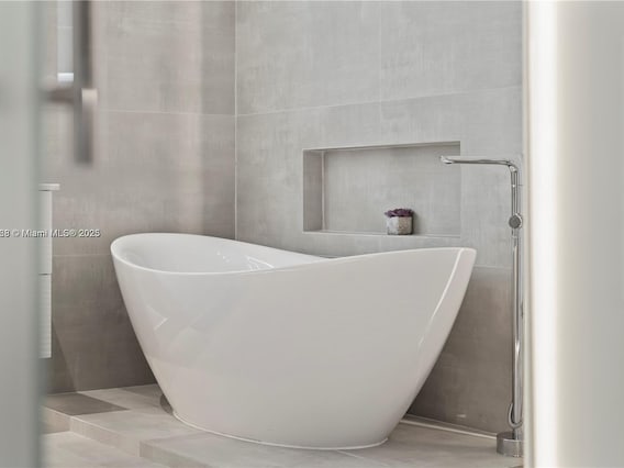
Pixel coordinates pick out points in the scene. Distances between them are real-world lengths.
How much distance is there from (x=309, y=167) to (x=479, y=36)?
103cm

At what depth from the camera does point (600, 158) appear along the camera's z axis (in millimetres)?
1479

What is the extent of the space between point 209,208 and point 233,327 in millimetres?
1415

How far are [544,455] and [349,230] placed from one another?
2.23m

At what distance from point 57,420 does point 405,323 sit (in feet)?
4.94

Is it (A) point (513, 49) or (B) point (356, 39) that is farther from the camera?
(B) point (356, 39)

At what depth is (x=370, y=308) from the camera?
2586 mm

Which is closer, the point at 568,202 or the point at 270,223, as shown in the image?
the point at 568,202

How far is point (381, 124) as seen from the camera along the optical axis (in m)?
3.42

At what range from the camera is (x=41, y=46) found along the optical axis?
2.56 feet

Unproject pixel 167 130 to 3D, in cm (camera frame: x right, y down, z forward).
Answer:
(-64, -46, 395)

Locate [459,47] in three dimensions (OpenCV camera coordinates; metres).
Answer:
(0.52, -0.65, 3.12)

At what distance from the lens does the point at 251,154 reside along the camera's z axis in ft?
13.4

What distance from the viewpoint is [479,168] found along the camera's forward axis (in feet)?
10.0

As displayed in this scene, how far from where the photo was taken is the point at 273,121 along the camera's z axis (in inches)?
155

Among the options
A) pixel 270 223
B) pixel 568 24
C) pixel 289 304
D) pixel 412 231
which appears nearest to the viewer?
pixel 568 24

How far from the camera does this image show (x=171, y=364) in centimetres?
304

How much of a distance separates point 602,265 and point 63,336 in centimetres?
268

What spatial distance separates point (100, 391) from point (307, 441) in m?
1.30

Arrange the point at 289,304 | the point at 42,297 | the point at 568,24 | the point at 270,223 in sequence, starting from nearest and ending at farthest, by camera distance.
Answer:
the point at 42,297 → the point at 568,24 → the point at 289,304 → the point at 270,223

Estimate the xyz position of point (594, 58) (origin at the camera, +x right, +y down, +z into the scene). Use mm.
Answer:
(467, -289, 1474)

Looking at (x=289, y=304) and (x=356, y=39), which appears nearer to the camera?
(x=289, y=304)

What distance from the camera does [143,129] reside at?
3882 millimetres
